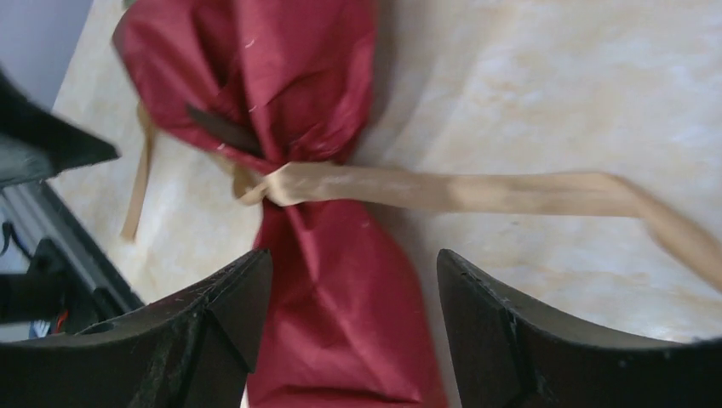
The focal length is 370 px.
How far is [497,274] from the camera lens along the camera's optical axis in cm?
23.4

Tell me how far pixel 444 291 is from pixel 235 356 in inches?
2.92

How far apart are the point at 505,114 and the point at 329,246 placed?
0.477 ft

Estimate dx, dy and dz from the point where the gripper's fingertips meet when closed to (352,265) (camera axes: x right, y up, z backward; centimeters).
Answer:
(-0.1, -1.4, -6.6)

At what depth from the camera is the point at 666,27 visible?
0.207 m

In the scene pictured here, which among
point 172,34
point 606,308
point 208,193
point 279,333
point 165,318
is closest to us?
point 165,318

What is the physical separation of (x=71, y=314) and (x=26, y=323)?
0.144 feet

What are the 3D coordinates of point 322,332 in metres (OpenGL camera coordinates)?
(-0.025, -0.081, -0.236)

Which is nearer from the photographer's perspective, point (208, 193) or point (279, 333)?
point (279, 333)

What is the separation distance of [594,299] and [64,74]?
2.630 ft

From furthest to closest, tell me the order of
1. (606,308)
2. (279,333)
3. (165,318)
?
1. (279,333)
2. (606,308)
3. (165,318)

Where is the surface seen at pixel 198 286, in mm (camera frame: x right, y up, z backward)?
(-45, -22, -101)

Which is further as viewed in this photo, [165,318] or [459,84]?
[459,84]

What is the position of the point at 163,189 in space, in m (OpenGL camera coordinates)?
(-0.222, 0.019, -0.412)

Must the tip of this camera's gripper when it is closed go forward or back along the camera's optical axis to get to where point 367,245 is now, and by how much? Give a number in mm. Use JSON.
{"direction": "forward", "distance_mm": 69}

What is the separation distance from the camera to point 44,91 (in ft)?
1.993

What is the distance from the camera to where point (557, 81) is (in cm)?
23.1

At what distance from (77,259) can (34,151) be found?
1.087 ft

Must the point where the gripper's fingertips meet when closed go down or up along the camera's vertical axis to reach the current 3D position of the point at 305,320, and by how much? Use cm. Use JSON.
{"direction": "down", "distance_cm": 5.6}

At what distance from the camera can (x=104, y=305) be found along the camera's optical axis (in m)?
0.433

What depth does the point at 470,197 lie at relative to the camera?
0.248m

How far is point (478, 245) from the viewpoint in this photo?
0.794ft

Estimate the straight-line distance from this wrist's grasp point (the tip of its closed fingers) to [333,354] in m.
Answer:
0.106

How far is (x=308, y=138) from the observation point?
0.233 meters

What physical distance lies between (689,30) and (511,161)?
115 mm

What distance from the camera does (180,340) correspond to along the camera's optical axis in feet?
0.240
